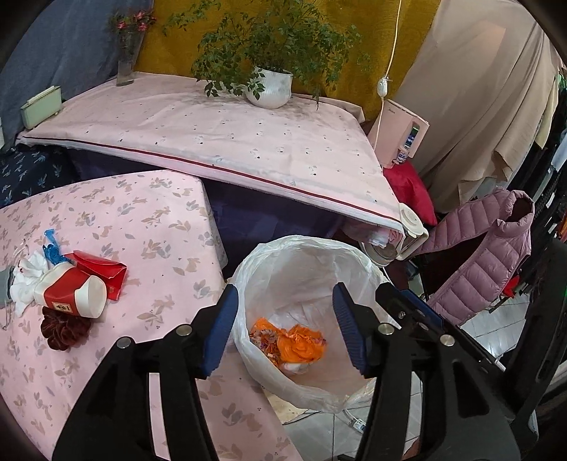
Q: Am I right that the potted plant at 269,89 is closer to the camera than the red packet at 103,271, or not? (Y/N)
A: N
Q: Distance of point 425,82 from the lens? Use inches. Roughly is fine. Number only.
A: 24
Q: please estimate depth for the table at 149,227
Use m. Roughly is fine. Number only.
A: 0.29
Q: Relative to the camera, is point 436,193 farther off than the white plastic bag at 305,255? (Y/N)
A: Y
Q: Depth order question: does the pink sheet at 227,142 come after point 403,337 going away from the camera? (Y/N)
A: Y
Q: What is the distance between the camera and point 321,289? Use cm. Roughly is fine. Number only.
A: 41
